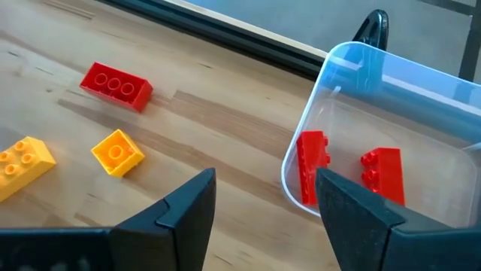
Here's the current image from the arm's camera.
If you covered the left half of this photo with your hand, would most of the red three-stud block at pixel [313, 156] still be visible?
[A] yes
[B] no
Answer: A
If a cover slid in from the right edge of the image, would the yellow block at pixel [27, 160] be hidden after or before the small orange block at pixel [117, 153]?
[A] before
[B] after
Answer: B
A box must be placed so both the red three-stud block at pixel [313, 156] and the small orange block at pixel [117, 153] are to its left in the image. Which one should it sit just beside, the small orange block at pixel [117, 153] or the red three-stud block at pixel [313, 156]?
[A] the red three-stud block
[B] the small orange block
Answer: A
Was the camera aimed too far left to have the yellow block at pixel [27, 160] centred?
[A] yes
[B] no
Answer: B
